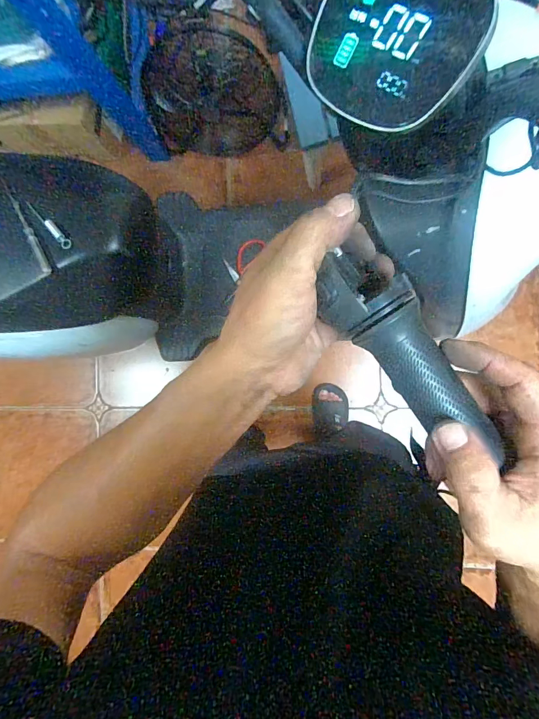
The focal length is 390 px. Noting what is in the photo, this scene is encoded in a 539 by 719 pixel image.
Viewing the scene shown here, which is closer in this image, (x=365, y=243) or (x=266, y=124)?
(x=365, y=243)

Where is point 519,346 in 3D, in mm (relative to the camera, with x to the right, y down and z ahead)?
(734, -37, 1140)

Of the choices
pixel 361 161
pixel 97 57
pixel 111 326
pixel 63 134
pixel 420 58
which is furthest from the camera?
pixel 63 134

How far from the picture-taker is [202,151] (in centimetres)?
127.9

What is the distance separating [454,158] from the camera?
369mm

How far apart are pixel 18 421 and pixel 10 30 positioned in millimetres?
1151

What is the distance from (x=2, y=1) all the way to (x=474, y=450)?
140.1 centimetres

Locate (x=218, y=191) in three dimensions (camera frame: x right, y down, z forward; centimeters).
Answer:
(-18.2, -59.3, 137.3)

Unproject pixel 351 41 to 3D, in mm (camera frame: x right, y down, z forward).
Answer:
(70, -271, 331)

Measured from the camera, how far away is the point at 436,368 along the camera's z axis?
22.0 cm

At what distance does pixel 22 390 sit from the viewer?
1.45m

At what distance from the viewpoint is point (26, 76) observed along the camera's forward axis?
1.07 m

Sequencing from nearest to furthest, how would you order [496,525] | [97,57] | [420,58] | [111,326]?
[496,525] < [420,58] < [111,326] < [97,57]

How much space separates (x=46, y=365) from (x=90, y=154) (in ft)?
2.48

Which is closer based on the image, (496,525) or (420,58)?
(496,525)

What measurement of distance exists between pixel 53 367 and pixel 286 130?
1.15 metres

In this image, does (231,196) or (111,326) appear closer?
(111,326)

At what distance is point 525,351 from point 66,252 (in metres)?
1.21

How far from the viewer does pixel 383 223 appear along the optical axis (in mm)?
438

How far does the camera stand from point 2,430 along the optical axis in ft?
4.67

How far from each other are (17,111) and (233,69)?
65.4 centimetres

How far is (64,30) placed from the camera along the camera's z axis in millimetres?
1020

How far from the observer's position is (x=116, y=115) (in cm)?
121.6
